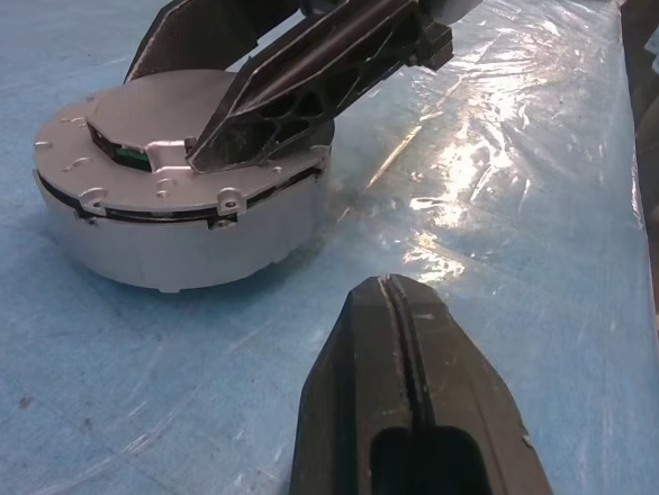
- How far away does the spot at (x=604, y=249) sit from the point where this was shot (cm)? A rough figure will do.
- Roughly 21 cm.
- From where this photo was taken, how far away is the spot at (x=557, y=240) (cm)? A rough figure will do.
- Roughly 20 cm.
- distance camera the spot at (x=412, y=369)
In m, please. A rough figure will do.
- Roughly 0.07 m.
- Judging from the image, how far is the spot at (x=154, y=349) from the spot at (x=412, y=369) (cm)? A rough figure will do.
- Roughly 9 cm.
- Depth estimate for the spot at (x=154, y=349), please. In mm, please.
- Roughly 126 mm.
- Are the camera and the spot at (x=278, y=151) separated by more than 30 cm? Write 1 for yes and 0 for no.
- 0
